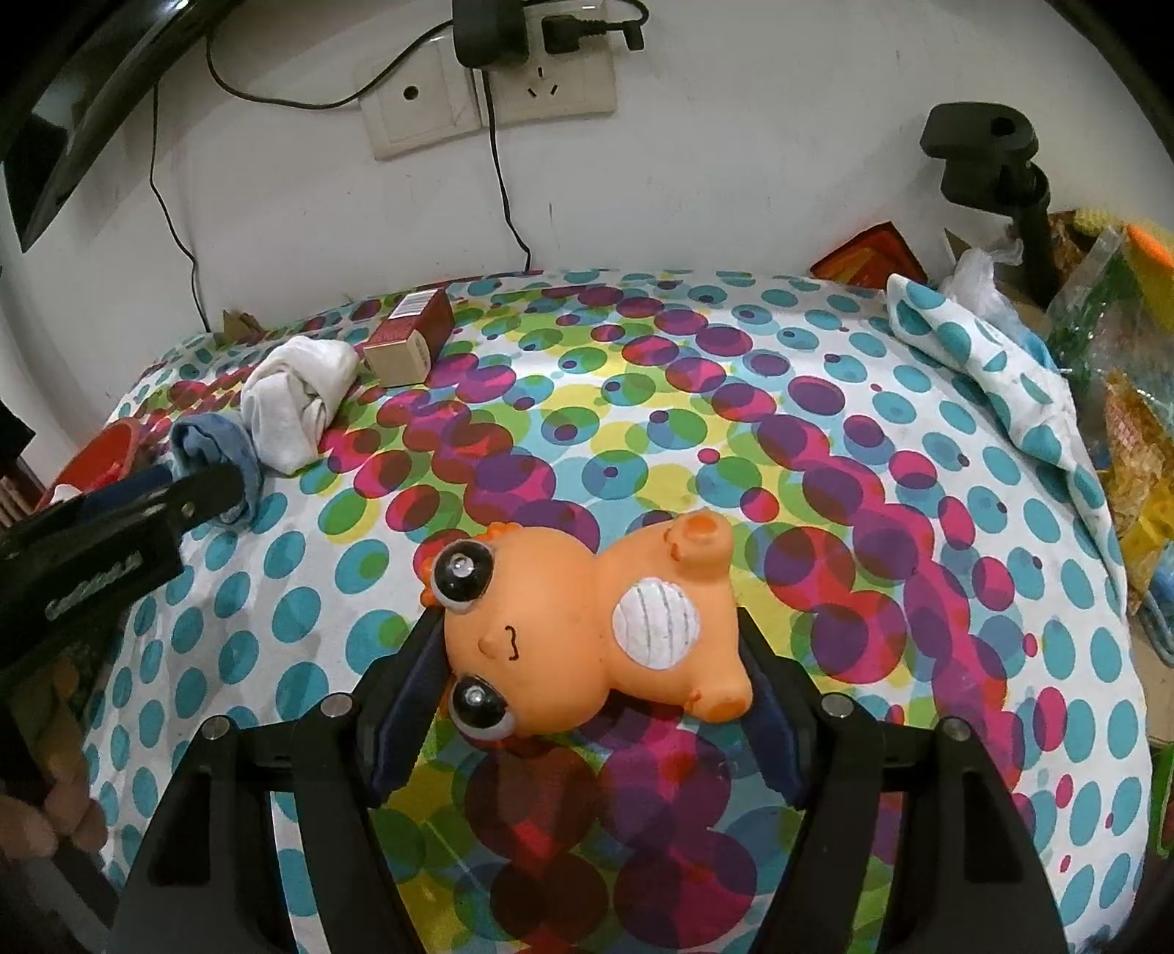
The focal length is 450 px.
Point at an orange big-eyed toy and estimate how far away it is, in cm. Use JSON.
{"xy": [548, 624], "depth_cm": 8.9}
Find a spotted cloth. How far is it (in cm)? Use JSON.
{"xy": [927, 564], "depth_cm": 12.3}
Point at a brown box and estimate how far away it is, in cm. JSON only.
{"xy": [401, 352], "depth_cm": 21.2}
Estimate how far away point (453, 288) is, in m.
0.300
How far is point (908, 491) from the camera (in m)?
0.144
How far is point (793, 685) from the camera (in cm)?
7.5
